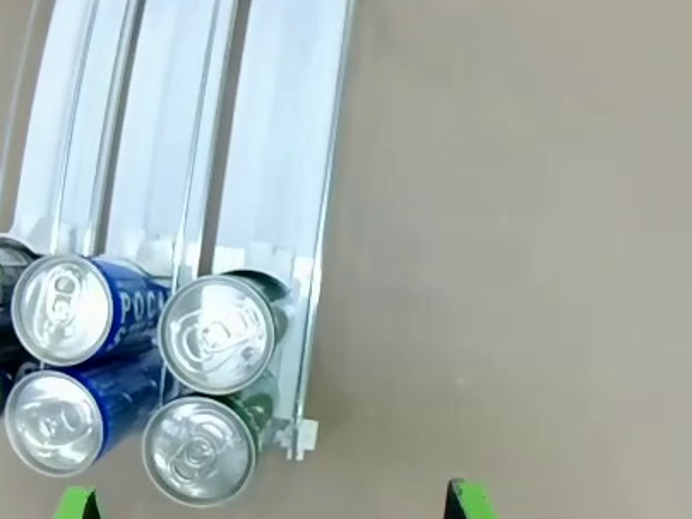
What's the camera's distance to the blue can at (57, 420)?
25.9 centimeters
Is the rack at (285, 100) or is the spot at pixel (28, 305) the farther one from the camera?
the rack at (285, 100)
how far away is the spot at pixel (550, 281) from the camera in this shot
40.8 centimeters
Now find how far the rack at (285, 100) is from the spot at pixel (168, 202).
10.2 centimeters
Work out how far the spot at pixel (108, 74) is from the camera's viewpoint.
40.1 centimeters
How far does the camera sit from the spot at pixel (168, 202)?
39.8 centimeters
